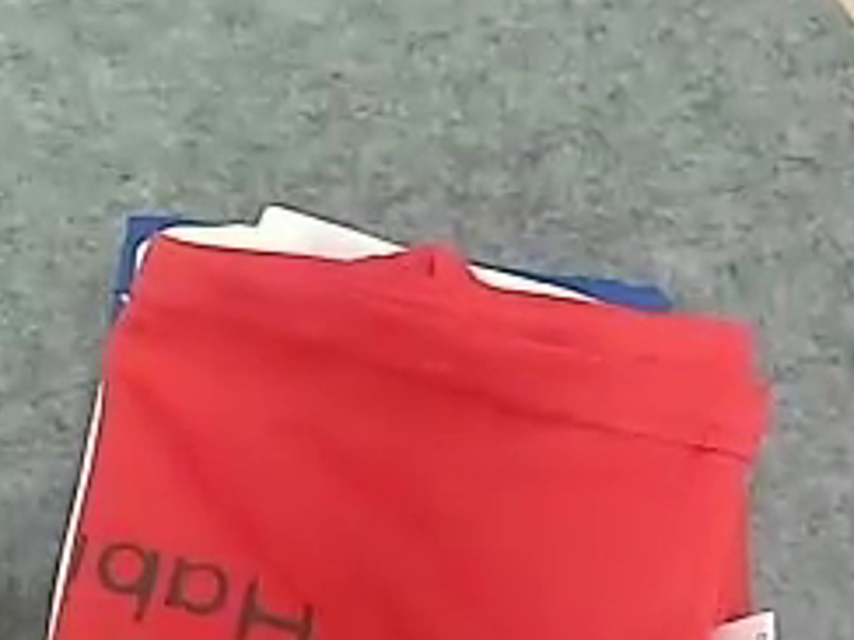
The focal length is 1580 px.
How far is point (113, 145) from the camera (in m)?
0.432
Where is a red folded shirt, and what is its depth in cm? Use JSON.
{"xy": [386, 564], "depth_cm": 34.9}
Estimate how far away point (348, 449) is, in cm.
35.6
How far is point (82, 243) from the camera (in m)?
0.416
